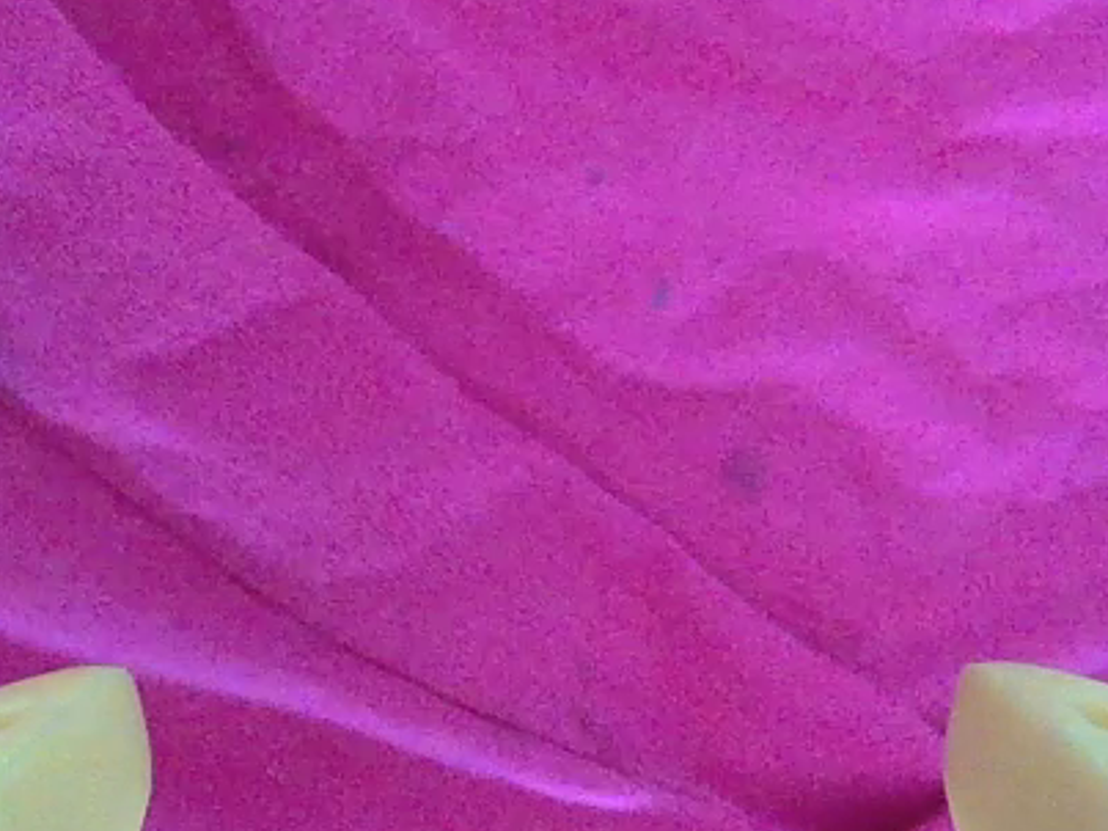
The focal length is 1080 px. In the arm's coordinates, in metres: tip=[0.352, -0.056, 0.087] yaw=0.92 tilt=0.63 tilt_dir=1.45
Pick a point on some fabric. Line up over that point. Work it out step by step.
Fabric: at (543, 227)
Where the gripper would land: (286, 513)
Offset right in the image: about 0.042 m
Offset up in the image: about 0.038 m
Image right, in the arm's axes = (cos(yaw), sin(yaw)) = (cos(0.92), sin(0.92)) = (0.606, 0.796)
Image up, in the arm's axes = (-sin(yaw), cos(yaw)) = (-0.796, 0.606)
Move = offset right * image right + offset up * image up = 0.042 * (0.606, 0.796) + 0.038 * (-0.796, 0.606) = (-0.005, 0.056) m
Target = tip + move = (0.352, -0.056) + (-0.005, 0.056) = (0.347, 0.000) m
Distance to move = sqrt((-0.005)^2 + 0.056^2) = 0.056 m
Already lined up (within 0.02 m)? 0.056 >= 0.02, so no
